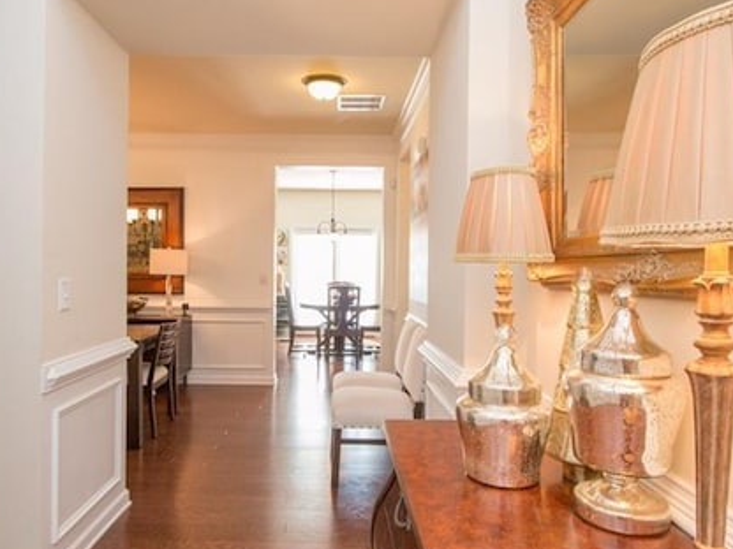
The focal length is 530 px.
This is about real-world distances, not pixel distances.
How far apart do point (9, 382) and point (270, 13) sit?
5.99 ft

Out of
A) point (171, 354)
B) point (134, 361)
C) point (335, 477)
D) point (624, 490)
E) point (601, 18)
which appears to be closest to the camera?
point (624, 490)

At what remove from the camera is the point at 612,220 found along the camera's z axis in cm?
61

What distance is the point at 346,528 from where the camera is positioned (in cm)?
261

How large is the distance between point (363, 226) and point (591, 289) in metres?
9.53

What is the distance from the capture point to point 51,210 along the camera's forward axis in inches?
80.9

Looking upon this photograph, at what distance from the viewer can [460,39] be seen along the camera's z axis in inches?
82.9

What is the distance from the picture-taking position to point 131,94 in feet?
14.8

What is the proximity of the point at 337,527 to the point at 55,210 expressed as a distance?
1.95 meters

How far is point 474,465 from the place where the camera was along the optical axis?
1085mm

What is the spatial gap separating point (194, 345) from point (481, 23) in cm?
480

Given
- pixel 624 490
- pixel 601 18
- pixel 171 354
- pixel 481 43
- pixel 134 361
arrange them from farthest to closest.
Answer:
pixel 171 354, pixel 134 361, pixel 481 43, pixel 601 18, pixel 624 490

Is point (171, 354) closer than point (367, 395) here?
No

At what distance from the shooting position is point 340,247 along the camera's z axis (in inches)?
421

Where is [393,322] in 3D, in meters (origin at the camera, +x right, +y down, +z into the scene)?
(0.29, 0.54, 5.83)

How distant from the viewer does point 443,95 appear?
2.45m

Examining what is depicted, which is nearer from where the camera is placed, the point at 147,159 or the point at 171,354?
the point at 171,354

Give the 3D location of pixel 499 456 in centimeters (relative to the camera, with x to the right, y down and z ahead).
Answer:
(26, 36, 105)

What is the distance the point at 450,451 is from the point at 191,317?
5021mm

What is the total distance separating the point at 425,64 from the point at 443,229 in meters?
1.98

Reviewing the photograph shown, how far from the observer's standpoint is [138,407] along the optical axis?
368 centimetres

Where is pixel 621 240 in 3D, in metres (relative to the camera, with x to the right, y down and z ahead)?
(0.28, -0.04, 0.60)

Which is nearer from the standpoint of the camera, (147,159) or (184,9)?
(184,9)
